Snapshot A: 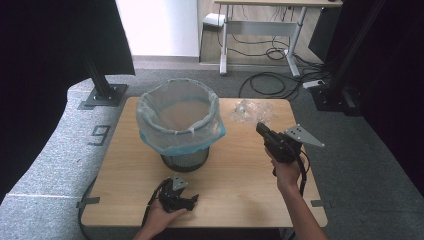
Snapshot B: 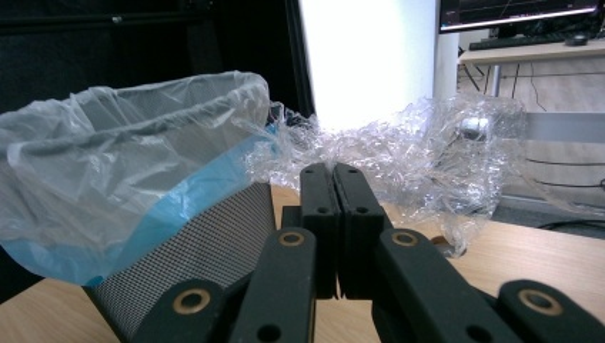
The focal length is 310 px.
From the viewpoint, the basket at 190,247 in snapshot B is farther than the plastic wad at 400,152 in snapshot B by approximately 4.6 inches.
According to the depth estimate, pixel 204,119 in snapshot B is 8.0 inches from the camera.
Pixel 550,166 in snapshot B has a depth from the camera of 69.1 inches.
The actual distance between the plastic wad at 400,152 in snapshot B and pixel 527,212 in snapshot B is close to 65.3 inches.
